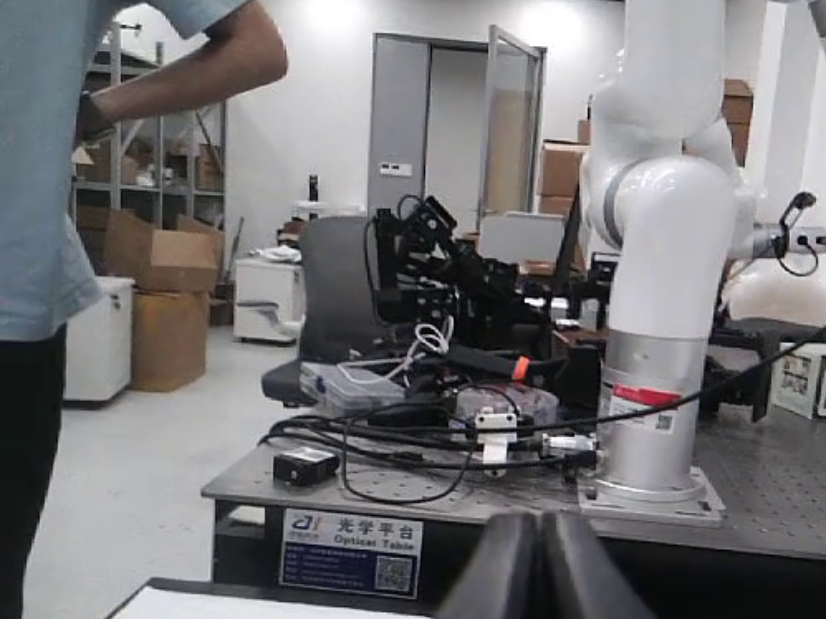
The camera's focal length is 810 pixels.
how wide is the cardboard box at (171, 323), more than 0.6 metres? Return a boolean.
false
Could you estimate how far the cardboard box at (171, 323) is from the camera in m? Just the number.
3.79
